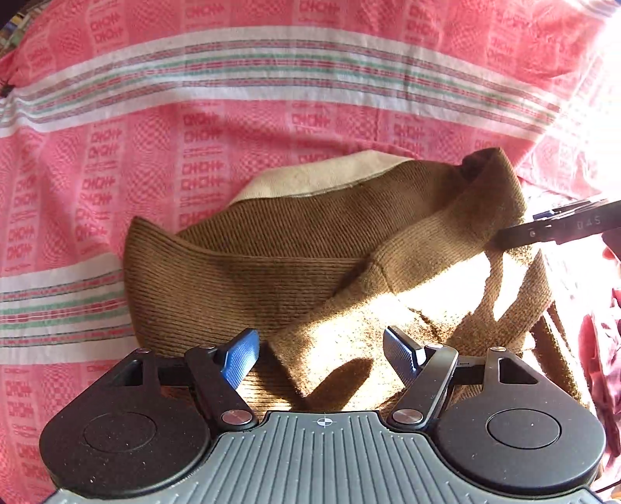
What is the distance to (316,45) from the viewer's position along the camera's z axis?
0.221 m

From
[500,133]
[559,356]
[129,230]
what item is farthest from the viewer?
[500,133]

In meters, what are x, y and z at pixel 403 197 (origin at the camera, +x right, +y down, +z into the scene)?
(0.068, -0.056, 0.236)

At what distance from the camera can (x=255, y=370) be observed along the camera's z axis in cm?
15.4

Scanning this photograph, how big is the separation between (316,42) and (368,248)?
8.09 inches

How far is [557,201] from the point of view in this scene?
0.328 meters

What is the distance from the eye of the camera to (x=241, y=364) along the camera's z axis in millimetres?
112

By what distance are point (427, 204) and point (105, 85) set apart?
34.5 centimetres

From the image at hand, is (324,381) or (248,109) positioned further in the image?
(248,109)

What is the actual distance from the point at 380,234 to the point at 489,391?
0.163m

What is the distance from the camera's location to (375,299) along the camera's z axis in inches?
7.05

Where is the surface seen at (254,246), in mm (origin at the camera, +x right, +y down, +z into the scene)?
(-46, -12, 194)

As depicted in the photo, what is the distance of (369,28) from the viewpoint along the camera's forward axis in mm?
213

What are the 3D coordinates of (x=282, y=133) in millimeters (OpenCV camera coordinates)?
(-37, -118, 245)

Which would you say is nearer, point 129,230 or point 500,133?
point 129,230

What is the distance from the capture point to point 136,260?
148 millimetres

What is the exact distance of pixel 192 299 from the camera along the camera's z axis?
0.525 ft

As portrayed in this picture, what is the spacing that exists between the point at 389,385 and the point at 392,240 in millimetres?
106

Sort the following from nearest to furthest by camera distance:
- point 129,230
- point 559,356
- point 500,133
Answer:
point 129,230
point 559,356
point 500,133

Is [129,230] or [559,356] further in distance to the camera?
[559,356]

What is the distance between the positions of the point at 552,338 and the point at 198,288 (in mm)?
302

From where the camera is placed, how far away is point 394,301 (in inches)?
7.15

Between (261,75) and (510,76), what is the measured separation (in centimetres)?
29.2
